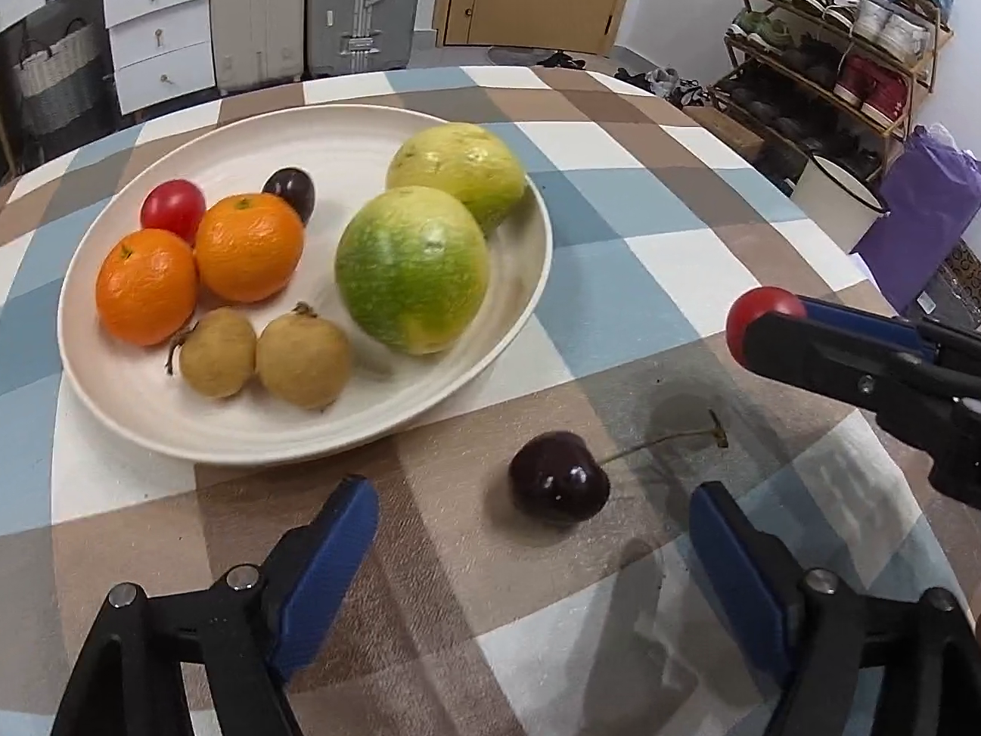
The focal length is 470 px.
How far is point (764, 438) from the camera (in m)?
0.163
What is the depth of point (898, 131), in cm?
90.7
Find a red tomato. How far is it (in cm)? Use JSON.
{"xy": [175, 206], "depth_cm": 13.8}
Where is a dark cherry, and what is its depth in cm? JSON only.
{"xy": [558, 482], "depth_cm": 11.4}
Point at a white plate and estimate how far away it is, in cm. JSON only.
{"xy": [344, 147], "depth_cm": 21.0}
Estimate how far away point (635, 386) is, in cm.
16.7
